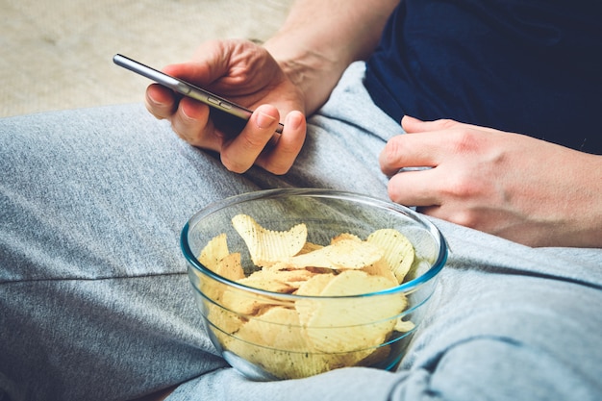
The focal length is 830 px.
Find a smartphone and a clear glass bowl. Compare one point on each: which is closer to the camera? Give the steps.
Smartphone: pixel (218, 104), depth ≈ 70.3 cm
Clear glass bowl: pixel (323, 334), depth ≈ 58.0 cm
Compare the depths: 58.0 < 70.3
Closer: clear glass bowl
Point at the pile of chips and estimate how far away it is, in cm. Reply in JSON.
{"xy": [320, 303], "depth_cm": 56.2}
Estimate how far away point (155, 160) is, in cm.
76.2
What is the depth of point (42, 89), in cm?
103.1
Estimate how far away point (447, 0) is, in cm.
85.4
